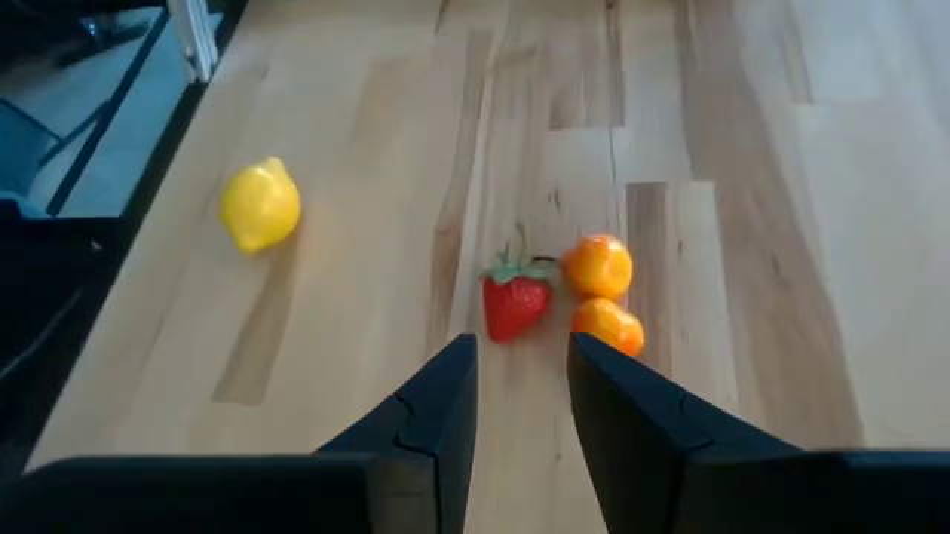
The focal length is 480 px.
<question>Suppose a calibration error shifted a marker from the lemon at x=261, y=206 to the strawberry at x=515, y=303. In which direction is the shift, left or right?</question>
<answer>right</answer>
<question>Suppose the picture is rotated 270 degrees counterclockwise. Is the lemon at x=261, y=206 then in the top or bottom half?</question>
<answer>top</answer>
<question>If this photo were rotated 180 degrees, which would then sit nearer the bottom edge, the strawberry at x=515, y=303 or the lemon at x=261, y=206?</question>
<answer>the lemon</answer>
